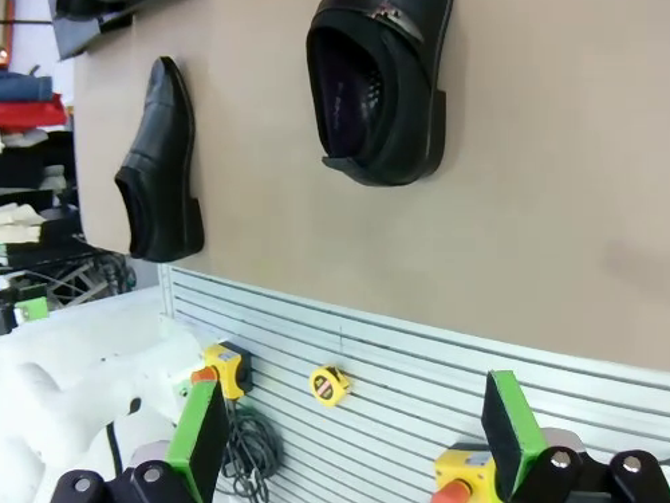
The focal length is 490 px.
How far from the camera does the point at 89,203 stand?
0.91 metres

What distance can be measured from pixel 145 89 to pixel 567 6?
60.6 cm

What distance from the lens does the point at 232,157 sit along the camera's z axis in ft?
1.86

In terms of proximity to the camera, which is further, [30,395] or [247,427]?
[247,427]

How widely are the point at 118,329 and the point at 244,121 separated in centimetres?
165.9

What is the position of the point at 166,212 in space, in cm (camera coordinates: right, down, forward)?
(-20.8, -4.8, 57.7)

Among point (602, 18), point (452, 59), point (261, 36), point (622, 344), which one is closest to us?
point (602, 18)

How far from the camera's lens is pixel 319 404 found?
0.76 m

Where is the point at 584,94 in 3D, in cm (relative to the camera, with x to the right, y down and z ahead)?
(17.8, -11.2, 30.3)

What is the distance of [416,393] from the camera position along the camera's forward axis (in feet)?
2.05

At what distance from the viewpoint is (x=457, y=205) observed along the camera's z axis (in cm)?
38.9

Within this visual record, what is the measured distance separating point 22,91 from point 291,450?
1.58 m

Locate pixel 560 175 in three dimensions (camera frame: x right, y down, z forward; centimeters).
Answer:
(16.5, -5.6, 32.7)

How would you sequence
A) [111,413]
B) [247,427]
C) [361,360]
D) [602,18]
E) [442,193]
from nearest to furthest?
[602,18] → [442,193] → [361,360] → [111,413] → [247,427]

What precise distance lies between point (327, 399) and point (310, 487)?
25.1cm

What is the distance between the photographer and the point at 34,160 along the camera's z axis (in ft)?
5.13

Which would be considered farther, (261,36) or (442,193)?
(261,36)

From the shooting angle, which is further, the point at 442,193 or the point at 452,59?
the point at 442,193

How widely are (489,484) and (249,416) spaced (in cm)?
49.6

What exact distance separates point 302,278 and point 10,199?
162.3 cm

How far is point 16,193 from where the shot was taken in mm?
1585

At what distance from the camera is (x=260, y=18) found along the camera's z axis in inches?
19.52

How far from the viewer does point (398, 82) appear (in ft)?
1.04
